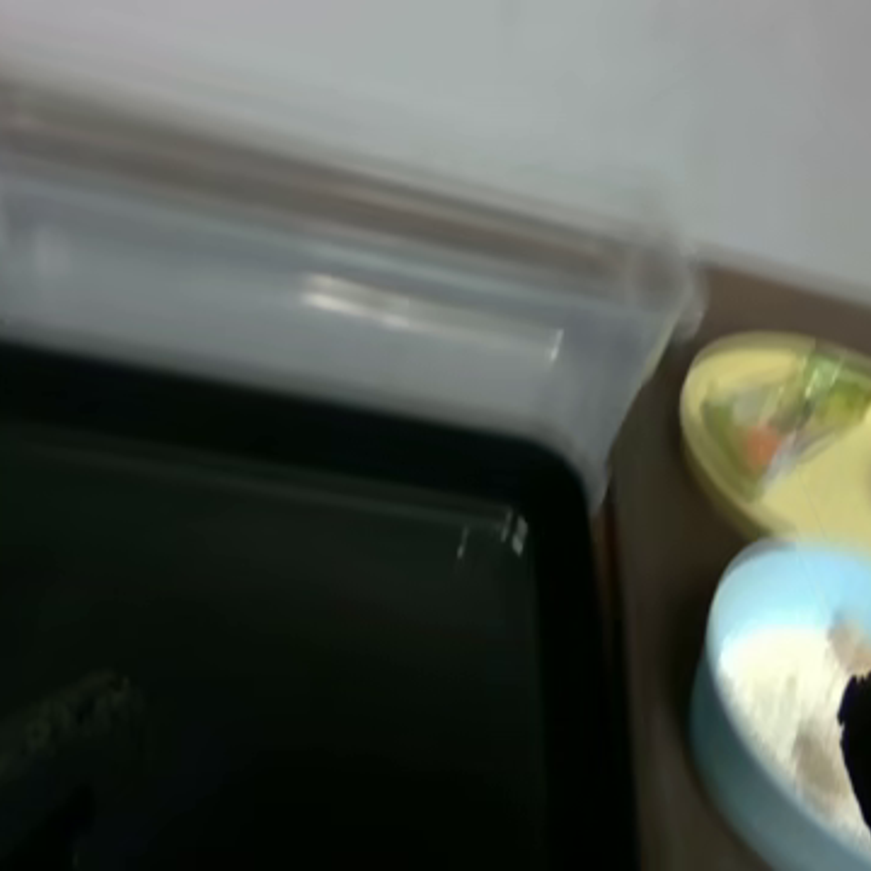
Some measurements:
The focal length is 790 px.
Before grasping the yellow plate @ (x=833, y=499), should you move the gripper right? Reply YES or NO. YES.
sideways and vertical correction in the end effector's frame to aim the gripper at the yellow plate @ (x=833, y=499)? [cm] Shift 16.9 cm to the right and 12.7 cm down.
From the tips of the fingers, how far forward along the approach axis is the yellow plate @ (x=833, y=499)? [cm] Roughly 26.6 cm ahead of the tips.
